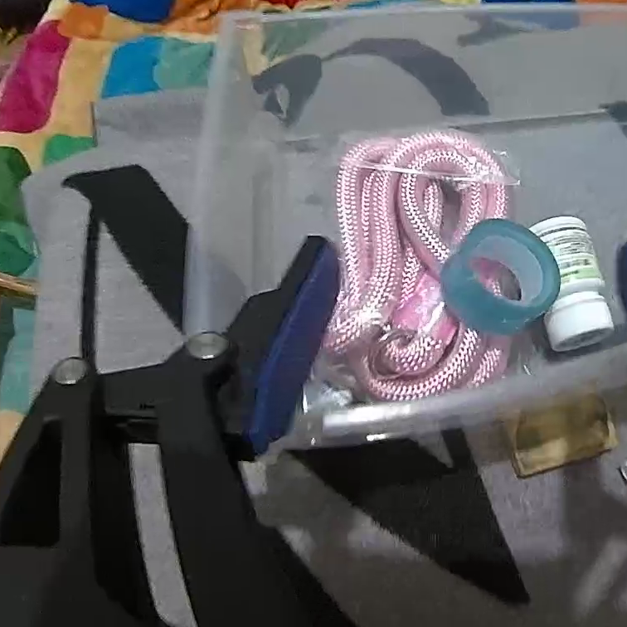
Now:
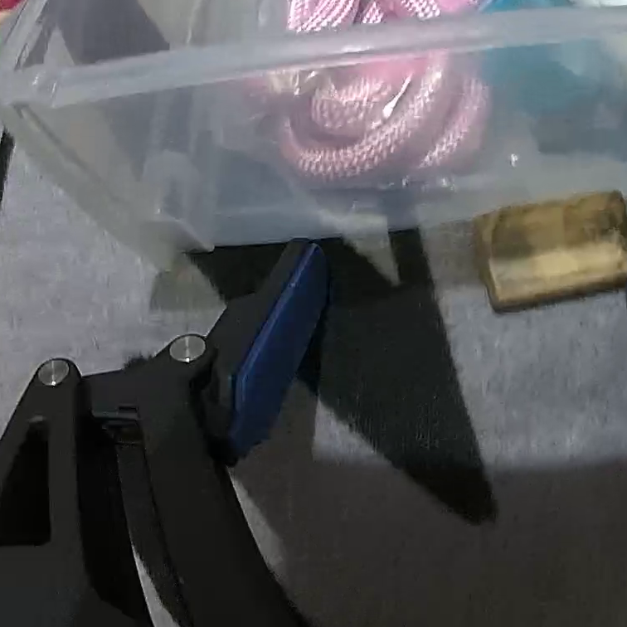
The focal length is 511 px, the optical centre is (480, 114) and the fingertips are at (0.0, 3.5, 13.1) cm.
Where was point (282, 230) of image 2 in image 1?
[364, 435]
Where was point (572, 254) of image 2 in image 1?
[570, 439]
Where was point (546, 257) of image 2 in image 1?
[552, 444]
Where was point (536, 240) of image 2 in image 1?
[545, 434]
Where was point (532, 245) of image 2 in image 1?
[543, 438]
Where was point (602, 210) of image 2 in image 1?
[590, 411]
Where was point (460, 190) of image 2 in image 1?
[494, 404]
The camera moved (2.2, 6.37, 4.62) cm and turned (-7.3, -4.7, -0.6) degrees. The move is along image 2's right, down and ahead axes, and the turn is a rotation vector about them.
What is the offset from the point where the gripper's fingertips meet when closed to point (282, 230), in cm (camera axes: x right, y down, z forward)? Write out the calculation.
Same point in image 1: (364, 435)
Lens distortion: too large to triangulate
Depth by eye ≈ 11.7 cm
Right of the camera ≈ -4.9 cm
Down from the camera ≈ 2.9 cm
From the fingertips = (right, down, depth) − fingertips = (-4.9, 2.9, 11.7) − (0.0, 3.5, 13.1) = (-4.9, -0.6, -1.4) cm
If I closed now, would that point be between the fingertips? maybe
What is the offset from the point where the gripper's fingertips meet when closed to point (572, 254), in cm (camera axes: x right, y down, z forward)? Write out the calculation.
Same point in image 1: (570, 439)
Lens distortion: too large to triangulate
Depth by eye ≈ 12.0 cm
Right of the camera ≈ 2.3 cm
Down from the camera ≈ 3.4 cm
From the fingertips = (right, down, depth) − fingertips = (2.3, 3.4, 12.0) − (0.0, 3.5, 13.1) = (2.3, -0.1, -1.1) cm
If I closed now, would that point be between the fingertips? maybe
